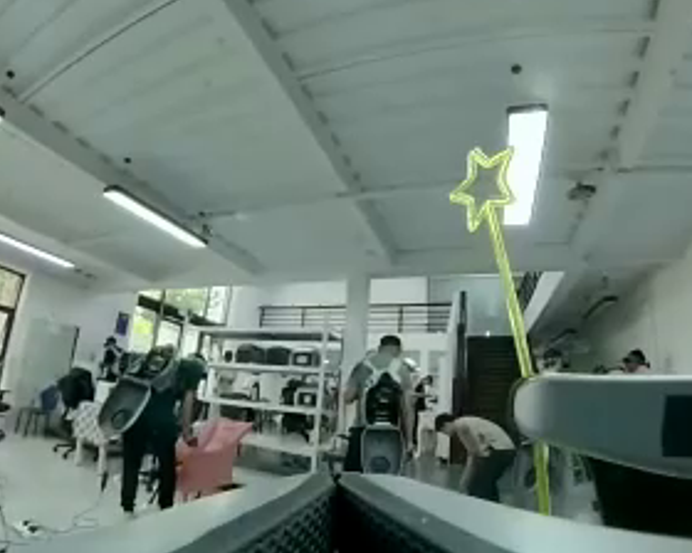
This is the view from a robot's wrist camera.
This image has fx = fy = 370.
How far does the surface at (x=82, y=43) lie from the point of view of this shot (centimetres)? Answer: About 181 centimetres
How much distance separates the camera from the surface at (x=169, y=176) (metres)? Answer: About 3.31 metres
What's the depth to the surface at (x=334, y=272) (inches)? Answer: About 192 inches
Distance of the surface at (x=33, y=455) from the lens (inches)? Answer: About 140 inches
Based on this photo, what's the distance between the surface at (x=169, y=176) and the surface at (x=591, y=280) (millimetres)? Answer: About 5560 millimetres
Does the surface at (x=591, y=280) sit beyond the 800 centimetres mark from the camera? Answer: Nope
